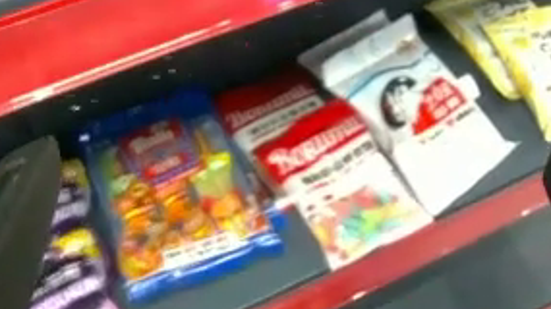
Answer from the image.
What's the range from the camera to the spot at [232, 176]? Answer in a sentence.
The spot at [232, 176] sits about 696 mm away.
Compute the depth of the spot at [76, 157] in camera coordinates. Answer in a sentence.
I'd say 737 mm.
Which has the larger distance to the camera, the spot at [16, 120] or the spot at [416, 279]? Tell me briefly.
Farther: the spot at [416, 279]
